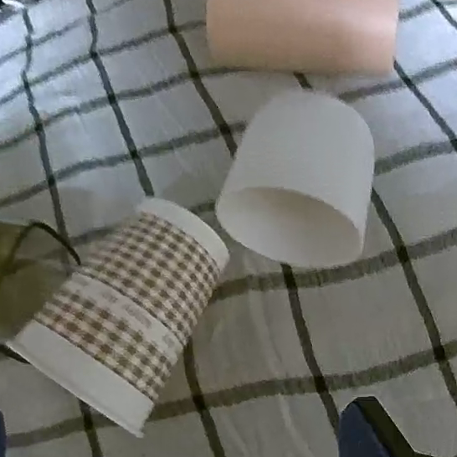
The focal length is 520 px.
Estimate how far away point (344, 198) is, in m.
0.194
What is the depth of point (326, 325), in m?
0.232
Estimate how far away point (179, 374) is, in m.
0.244
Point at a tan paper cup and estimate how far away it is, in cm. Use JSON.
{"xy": [110, 336], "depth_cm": 19.7}
